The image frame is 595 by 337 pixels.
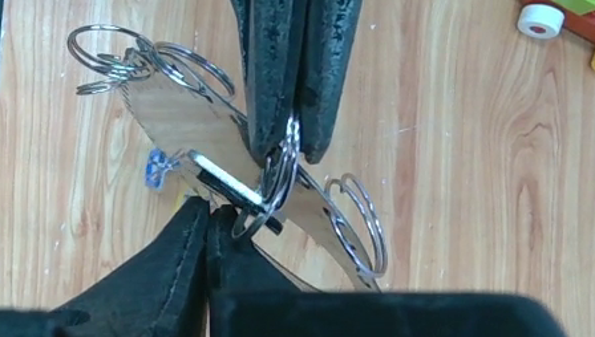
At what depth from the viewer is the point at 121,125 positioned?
13.43 inches

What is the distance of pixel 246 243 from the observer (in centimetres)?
11.3

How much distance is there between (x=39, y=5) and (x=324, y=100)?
0.975 ft

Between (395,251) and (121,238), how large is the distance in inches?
7.06

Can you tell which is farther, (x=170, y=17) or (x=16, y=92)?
(x=170, y=17)

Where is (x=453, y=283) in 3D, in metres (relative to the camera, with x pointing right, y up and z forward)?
(0.104, -0.078, 0.405)

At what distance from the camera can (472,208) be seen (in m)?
0.41

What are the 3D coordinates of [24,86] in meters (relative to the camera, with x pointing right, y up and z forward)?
(-0.165, 0.049, 0.325)

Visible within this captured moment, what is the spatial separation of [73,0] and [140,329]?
1.035 ft

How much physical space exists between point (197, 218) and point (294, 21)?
0.06 meters

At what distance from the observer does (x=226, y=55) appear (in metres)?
0.36

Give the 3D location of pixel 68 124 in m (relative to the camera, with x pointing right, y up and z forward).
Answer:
(-0.139, 0.027, 0.332)

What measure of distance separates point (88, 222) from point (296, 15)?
0.939ft

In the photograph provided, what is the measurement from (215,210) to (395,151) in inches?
10.60

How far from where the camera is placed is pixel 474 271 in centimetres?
40.9

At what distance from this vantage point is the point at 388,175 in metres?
0.39

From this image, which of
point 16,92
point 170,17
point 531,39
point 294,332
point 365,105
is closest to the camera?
point 294,332

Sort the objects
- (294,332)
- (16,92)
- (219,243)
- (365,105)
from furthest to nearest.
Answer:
(365,105) > (16,92) > (219,243) > (294,332)

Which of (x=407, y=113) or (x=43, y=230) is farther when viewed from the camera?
(x=407, y=113)

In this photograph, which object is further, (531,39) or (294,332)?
(531,39)

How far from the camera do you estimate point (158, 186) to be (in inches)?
13.55

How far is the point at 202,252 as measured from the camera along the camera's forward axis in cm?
11.9

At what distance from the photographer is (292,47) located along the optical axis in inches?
3.48
